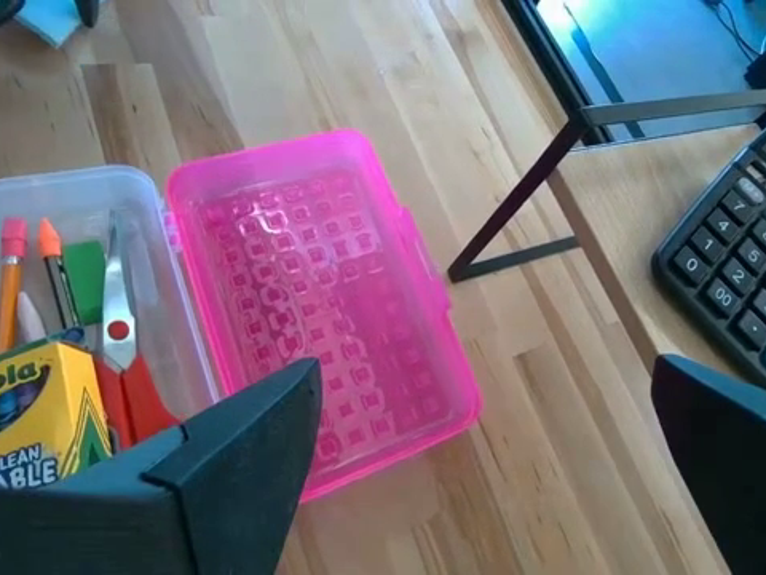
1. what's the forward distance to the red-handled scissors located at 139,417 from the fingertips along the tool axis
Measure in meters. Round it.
0.14 meters
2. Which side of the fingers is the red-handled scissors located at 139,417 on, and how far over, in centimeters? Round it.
Left: 17 centimeters
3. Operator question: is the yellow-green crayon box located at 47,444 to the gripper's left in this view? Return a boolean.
True
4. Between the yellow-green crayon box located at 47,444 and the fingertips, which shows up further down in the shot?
The yellow-green crayon box located at 47,444
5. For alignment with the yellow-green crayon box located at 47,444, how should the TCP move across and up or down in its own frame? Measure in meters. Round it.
Left: 0.18 meters, down: 0.08 meters
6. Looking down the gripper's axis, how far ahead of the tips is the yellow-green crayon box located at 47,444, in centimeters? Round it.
8 centimeters
